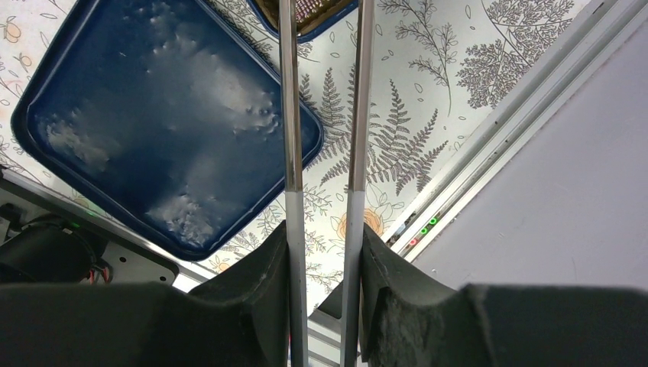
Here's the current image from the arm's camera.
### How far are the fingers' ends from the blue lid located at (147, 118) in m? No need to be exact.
0.19

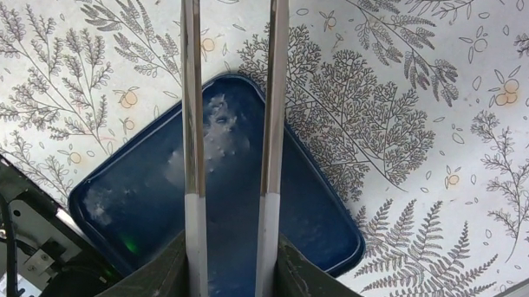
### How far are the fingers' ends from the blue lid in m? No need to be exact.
0.18

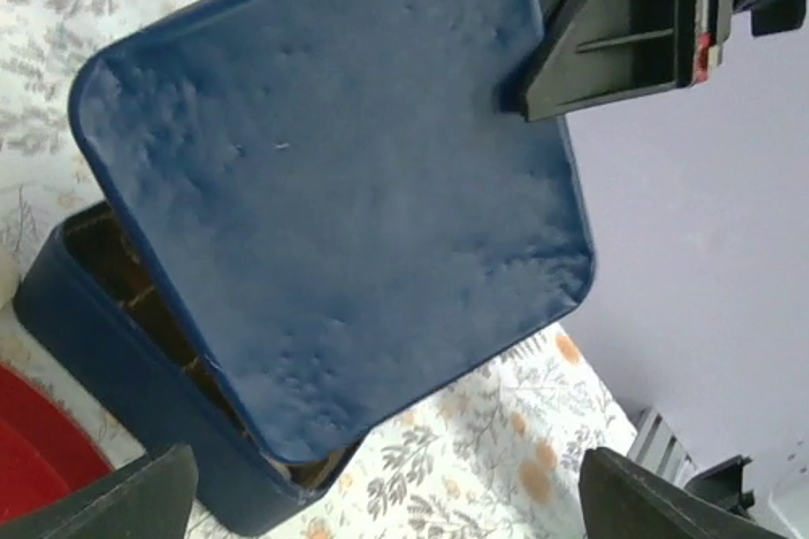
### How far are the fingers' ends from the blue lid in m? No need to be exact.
0.16

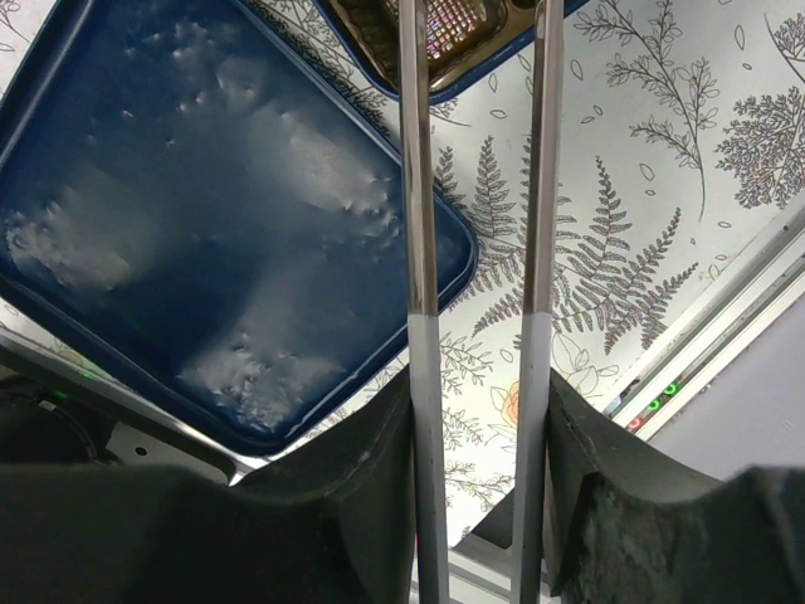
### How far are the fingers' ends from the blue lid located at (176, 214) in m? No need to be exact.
0.18

